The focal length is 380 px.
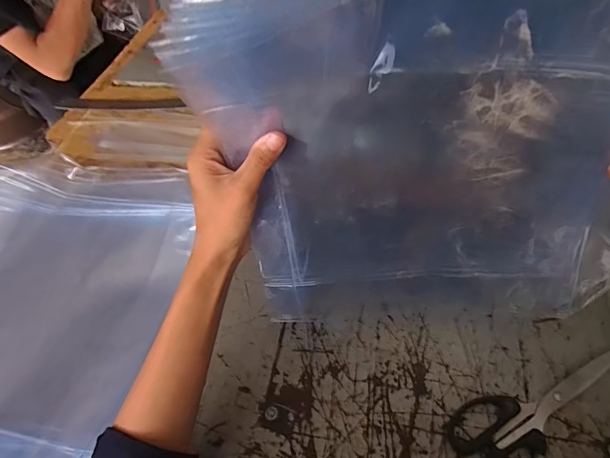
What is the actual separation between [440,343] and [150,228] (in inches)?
13.72

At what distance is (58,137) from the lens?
632 millimetres

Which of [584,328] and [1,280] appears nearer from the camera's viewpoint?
[584,328]

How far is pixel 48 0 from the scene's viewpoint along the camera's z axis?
984mm

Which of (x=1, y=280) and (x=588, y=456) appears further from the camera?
(x=1, y=280)

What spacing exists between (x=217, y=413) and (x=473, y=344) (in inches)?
10.02

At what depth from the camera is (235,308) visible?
42.6cm

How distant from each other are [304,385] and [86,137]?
499mm

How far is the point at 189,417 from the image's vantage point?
30.4cm

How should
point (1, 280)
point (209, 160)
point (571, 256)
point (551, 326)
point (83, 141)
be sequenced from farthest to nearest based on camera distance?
point (83, 141), point (1, 280), point (551, 326), point (571, 256), point (209, 160)

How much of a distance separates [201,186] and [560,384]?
0.357 meters

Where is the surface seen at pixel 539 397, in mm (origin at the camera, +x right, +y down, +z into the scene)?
(213, 153, 322)

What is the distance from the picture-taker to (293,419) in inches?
13.83

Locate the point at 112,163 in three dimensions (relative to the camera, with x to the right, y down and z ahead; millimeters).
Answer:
(-263, -91, 576)

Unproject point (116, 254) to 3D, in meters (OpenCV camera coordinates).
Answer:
(-0.212, 0.030, 0.473)

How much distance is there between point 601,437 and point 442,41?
1.147ft

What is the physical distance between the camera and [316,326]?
0.399m

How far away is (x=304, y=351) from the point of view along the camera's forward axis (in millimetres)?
387

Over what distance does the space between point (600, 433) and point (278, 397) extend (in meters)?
0.288

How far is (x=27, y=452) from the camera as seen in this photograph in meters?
0.333

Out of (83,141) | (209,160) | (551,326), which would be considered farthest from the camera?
(83,141)

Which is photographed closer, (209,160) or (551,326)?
(209,160)

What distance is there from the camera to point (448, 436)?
0.321 metres
